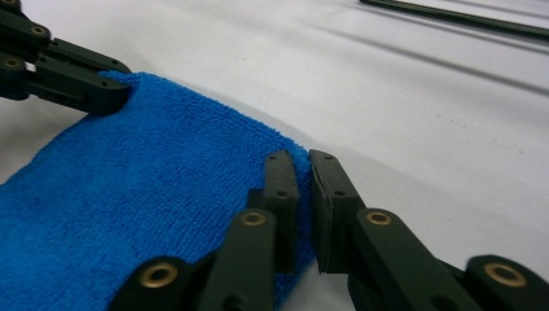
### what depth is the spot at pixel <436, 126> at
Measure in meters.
About 0.112 m

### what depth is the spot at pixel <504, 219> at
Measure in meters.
About 0.092 m

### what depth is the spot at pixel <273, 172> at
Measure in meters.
About 0.082 m

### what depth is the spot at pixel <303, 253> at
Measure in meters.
About 0.087 m

